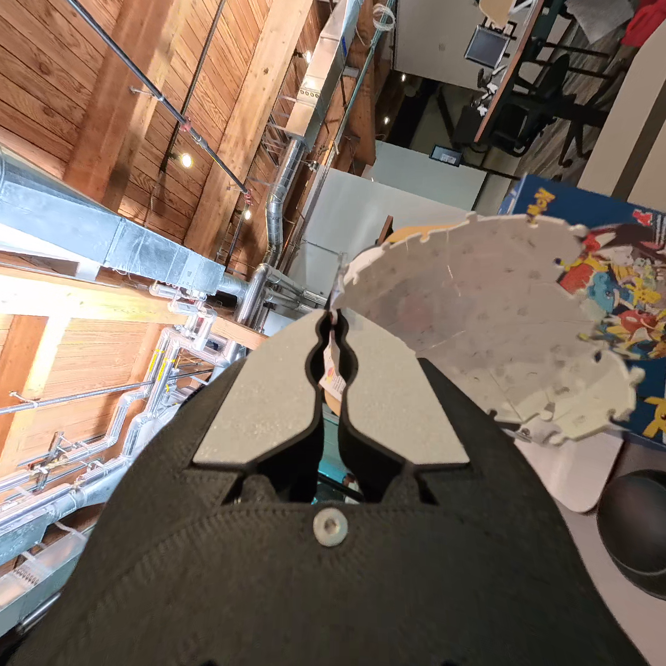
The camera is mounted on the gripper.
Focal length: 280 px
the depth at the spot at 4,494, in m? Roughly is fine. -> About 2.1m.
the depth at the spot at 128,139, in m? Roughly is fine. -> About 1.9m.
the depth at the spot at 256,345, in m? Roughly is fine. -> About 3.0m.
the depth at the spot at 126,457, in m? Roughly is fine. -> About 2.9m.
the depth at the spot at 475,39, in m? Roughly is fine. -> About 2.5m.
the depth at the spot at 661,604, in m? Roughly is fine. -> About 0.2m.
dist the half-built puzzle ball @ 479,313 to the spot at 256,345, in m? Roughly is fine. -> About 3.0m.
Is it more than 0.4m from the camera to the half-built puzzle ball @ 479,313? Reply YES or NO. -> NO.
